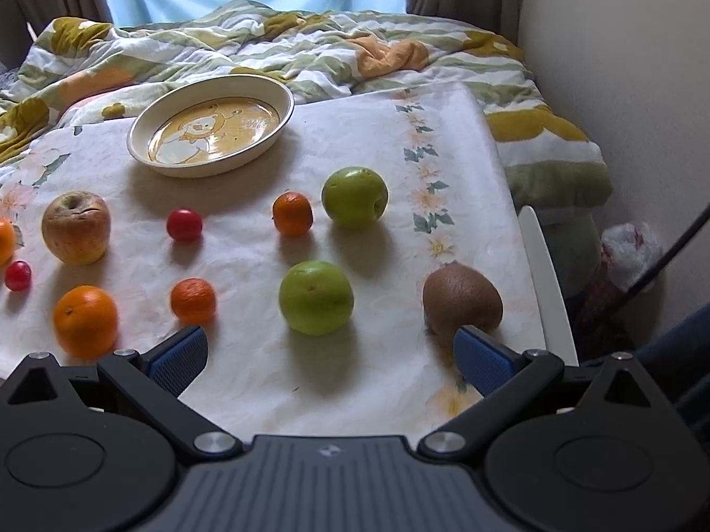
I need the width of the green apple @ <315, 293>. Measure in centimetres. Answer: 5 cm.
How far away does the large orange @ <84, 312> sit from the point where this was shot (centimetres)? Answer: 24 cm.
